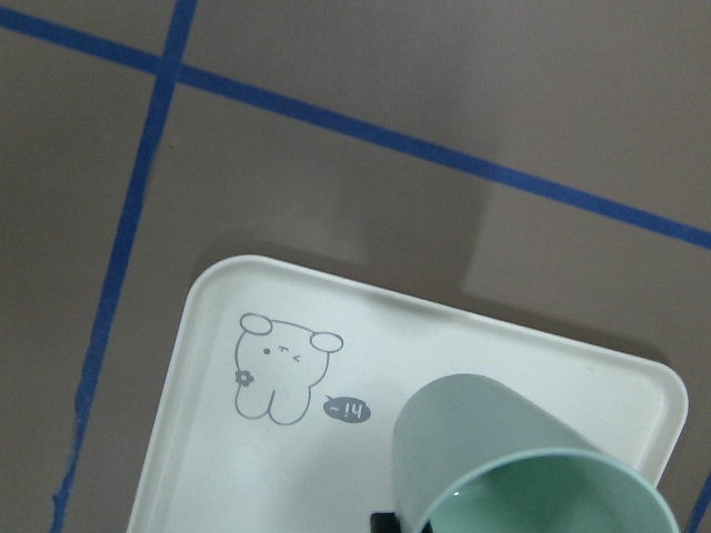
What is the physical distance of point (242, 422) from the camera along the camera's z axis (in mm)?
281

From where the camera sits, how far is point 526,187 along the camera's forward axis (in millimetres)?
268

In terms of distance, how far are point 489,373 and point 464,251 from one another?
0.237ft

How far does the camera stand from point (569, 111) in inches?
10.27

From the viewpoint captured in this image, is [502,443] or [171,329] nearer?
[502,443]

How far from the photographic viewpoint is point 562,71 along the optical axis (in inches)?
10.08

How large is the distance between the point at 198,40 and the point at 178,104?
0.031 m

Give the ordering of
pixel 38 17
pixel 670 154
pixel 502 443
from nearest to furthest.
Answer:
pixel 502 443, pixel 38 17, pixel 670 154

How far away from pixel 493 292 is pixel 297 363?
0.114m

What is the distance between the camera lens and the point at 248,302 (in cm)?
26.4

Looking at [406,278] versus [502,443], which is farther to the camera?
[406,278]

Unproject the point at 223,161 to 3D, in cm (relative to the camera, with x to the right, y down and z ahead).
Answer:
(-6.4, -5.0, 25.1)

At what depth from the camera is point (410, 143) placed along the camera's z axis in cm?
25.7

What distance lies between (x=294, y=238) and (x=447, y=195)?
0.267 ft

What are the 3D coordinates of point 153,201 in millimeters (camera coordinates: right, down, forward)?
(-99, -31, 252)

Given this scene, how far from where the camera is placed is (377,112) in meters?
0.252

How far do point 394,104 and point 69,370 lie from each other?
0.711 ft

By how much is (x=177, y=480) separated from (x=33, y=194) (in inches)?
6.63

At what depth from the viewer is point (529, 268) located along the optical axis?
10.97 inches

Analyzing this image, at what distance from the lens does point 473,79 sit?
0.252 meters

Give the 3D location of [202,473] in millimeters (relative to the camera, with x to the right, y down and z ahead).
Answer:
(-85, 117, 286)

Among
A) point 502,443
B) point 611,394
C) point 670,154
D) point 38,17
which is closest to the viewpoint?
point 502,443

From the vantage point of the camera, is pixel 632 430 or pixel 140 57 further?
pixel 632 430
